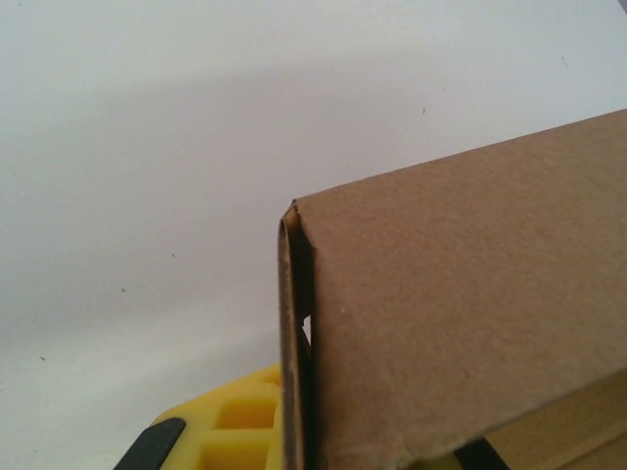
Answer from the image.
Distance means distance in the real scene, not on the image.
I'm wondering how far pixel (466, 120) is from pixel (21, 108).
32.1 cm

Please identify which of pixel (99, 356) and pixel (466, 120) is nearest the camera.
pixel (99, 356)

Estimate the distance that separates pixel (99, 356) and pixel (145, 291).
3.9 cm

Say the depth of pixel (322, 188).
26.4 cm

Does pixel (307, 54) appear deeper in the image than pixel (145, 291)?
yes

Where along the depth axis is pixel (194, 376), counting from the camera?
20.4 cm

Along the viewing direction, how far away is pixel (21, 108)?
22.1 cm

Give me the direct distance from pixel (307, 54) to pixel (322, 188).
11.4 cm

